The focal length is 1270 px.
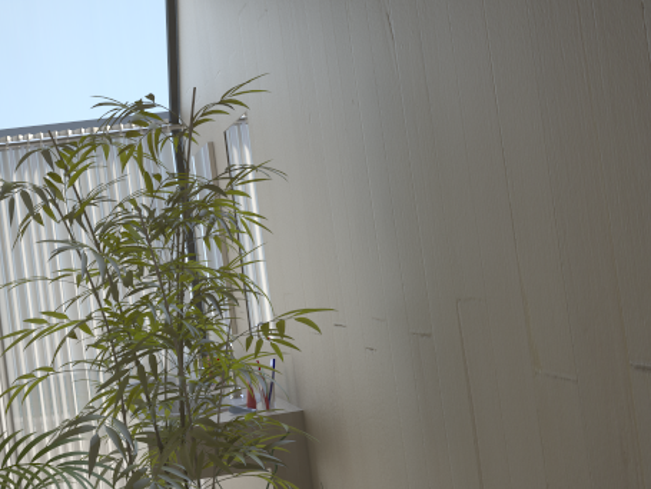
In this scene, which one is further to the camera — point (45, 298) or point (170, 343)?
point (45, 298)

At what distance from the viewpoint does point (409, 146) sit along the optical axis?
2660 mm

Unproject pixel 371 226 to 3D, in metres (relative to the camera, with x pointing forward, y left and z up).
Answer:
(3.06, -0.11, 0.04)

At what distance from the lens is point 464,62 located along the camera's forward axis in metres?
2.27

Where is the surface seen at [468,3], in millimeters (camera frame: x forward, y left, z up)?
(2205, -247, 418)

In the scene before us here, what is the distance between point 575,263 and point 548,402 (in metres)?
0.29

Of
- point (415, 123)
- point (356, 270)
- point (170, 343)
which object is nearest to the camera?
point (415, 123)

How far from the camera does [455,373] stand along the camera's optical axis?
8.37 ft

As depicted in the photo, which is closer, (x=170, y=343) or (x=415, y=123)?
(x=415, y=123)

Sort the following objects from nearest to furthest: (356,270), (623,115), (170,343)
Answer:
(623,115) → (170,343) → (356,270)

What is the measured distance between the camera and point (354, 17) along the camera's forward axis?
2970 mm

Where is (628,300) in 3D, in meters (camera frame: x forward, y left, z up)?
(1.74, -0.41, -0.08)

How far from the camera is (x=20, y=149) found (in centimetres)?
652

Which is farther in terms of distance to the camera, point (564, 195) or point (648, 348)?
point (564, 195)

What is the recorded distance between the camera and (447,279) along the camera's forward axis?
2527 millimetres

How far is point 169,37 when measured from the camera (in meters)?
6.42

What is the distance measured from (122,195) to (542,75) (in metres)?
4.93

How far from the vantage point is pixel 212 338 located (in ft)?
21.7

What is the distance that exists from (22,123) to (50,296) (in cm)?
1058

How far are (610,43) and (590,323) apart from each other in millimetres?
424

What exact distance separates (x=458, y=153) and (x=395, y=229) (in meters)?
0.52

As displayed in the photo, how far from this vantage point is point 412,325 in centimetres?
281

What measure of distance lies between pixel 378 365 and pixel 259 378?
1.01 ft
